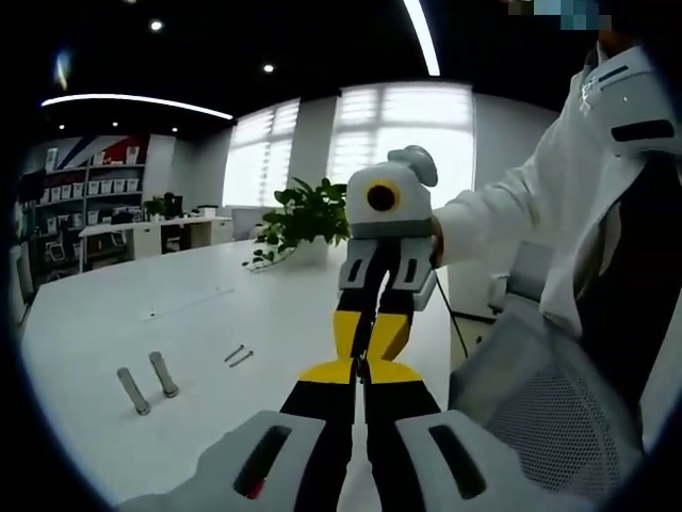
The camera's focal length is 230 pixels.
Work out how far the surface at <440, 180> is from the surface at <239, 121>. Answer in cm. 395 centimetres.
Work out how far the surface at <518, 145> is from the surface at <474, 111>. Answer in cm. 63 centimetres.
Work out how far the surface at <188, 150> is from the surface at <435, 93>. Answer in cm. 540 centimetres.
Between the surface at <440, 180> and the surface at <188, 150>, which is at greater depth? The surface at <188, 150>.
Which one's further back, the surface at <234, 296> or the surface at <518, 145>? The surface at <518, 145>.
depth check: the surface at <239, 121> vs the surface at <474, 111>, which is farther The surface at <239, 121>.
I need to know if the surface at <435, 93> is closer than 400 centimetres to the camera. Yes.
